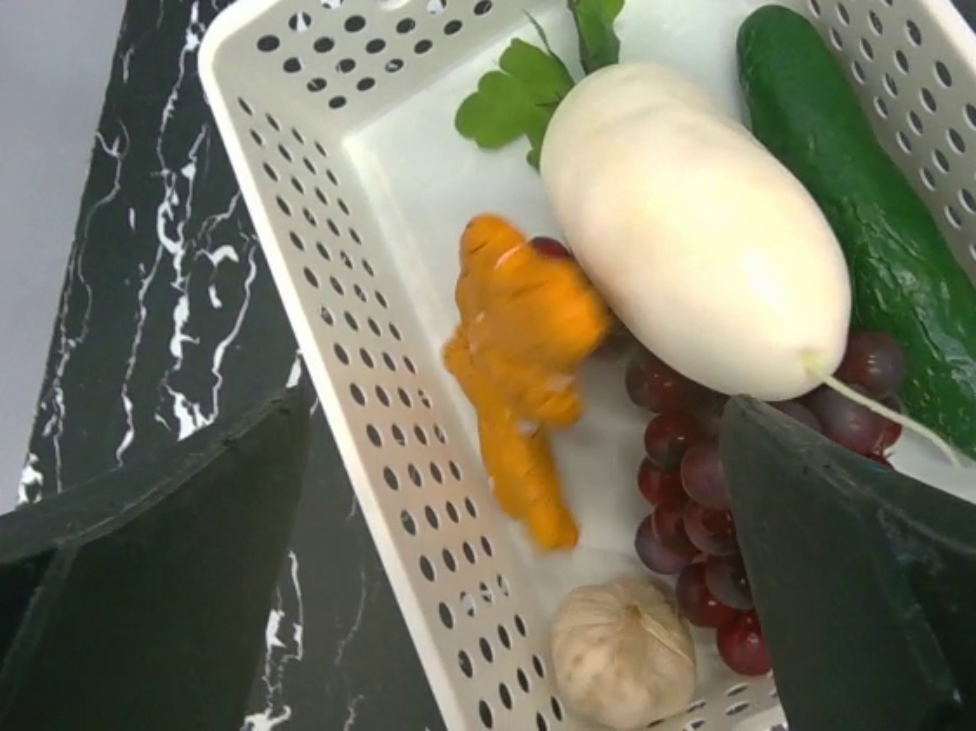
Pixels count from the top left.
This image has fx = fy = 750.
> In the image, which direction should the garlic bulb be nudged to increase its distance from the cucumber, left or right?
Left.
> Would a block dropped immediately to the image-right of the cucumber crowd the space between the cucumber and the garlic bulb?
No.
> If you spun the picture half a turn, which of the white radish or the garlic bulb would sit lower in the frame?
The white radish.
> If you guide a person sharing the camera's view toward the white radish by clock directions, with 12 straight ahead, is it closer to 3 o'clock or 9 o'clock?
3 o'clock.
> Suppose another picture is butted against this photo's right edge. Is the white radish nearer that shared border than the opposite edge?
Yes.
